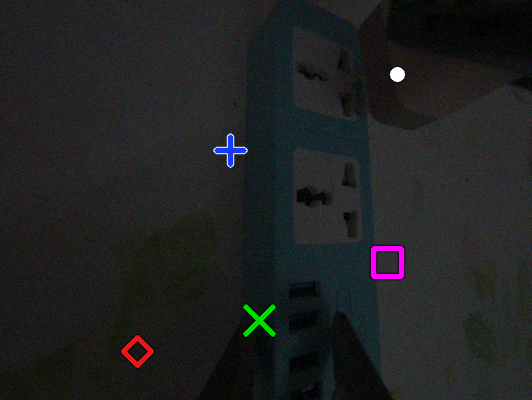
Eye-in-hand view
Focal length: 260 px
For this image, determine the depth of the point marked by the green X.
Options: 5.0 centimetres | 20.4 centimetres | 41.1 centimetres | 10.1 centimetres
10.1 centimetres
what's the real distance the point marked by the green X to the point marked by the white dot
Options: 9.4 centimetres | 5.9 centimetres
9.4 centimetres
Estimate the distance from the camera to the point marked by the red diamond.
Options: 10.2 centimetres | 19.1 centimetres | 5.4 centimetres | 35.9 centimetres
10.2 centimetres
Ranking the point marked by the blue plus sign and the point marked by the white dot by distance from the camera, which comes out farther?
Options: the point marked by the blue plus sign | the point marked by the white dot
the point marked by the blue plus sign
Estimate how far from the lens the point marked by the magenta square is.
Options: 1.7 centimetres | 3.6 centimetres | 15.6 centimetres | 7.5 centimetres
15.6 centimetres
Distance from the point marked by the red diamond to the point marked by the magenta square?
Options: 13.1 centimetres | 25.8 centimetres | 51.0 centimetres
13.1 centimetres
